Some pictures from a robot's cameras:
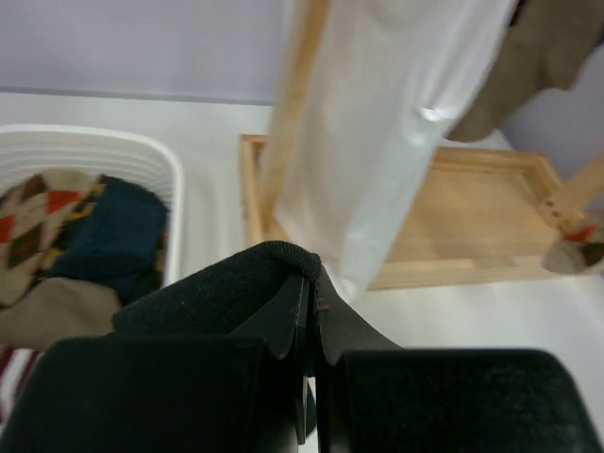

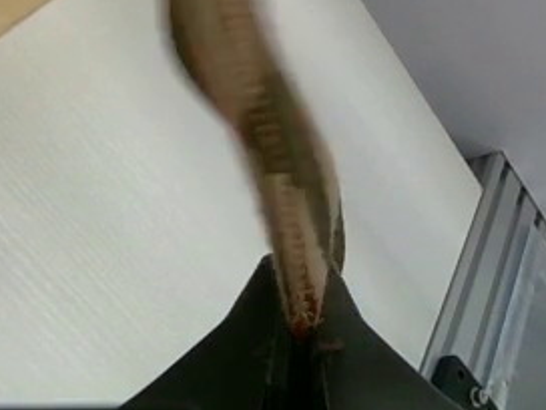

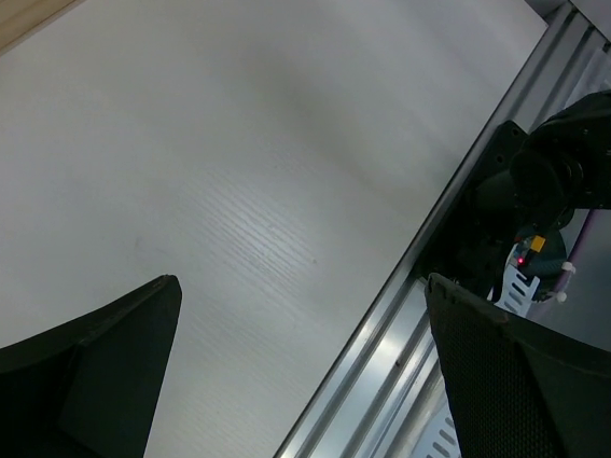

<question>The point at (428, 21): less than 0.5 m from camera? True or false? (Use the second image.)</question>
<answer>false</answer>
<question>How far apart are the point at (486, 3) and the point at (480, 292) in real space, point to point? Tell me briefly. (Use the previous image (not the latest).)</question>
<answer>Approximately 0.219 m.</answer>
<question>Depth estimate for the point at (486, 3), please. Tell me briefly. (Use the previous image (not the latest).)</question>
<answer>0.588 m from the camera.</answer>
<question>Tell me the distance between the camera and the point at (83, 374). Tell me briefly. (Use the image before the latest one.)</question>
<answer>Somewhere near 0.335 m.</answer>
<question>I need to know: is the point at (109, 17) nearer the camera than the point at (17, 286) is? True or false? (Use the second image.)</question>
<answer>false</answer>
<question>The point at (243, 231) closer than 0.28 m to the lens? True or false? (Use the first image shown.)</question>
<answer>false</answer>
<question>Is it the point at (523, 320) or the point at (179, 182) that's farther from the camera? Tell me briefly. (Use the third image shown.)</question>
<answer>The point at (179, 182) sits farther back.</answer>
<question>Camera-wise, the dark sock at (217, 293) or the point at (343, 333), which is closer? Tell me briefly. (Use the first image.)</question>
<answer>The point at (343, 333) is closer to the camera.</answer>
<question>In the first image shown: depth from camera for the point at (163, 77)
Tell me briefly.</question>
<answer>Around 0.612 m.</answer>
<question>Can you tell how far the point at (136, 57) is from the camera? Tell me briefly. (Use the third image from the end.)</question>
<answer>About 0.573 m from the camera.</answer>
